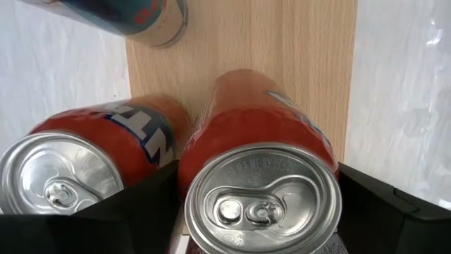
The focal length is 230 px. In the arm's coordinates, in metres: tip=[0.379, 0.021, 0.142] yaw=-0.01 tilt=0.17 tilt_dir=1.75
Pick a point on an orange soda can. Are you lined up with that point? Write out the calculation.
Orange soda can: pixel (257, 184)
Going straight down, the gripper lands at: (248, 169)
Offset right in the image ≈ 0.001 m
Offset up in the image ≈ 0.008 m (measured parallel to the ground, though from here the point appears below the landing spot)
Image right, in the arm's axes = (cos(yaw), sin(yaw)) = (cos(-0.01), sin(-0.01)) = (1.000, -0.010)
Image up, in the arm's axes = (-sin(yaw), cos(yaw)) = (0.010, 1.000)
Move = offset right × image right + offset up × image up = 0.001 × (1.000, -0.010) + 0.008 × (0.010, 1.000) = (0.001, 0.008) m
Goal = tip + move = (0.379, 0.021) + (0.001, 0.008) = (0.380, 0.029) m
Distance to move = √(0.001² + 0.008²) = 0.008 m
Lined up (within 0.02 m)? 0.008 < 0.02, so yes
